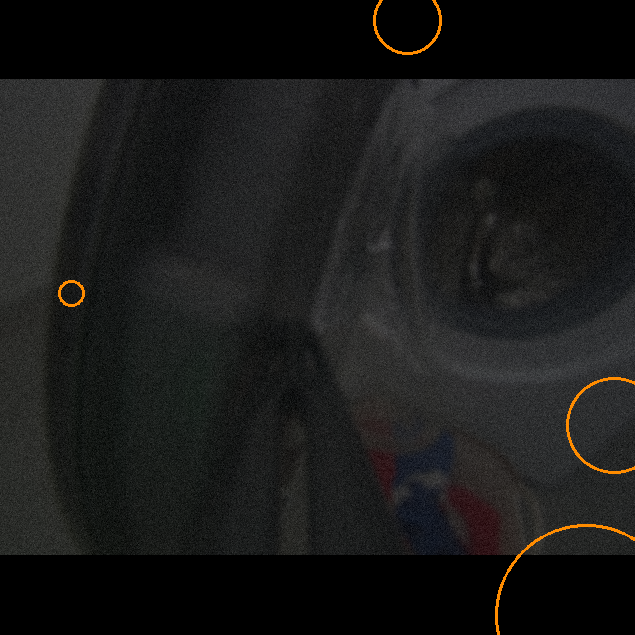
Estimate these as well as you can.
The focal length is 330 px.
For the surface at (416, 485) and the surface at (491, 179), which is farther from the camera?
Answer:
It's the surface at (491, 179).
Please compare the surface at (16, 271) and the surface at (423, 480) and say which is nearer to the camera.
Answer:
The surface at (423, 480), I think.
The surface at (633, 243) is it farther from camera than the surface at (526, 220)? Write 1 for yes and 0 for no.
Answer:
0
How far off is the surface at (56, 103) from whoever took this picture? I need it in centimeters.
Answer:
Its depth is about 69.6 centimeters.
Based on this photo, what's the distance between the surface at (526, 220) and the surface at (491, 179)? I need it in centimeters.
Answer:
Roughly 13.6 centimeters.
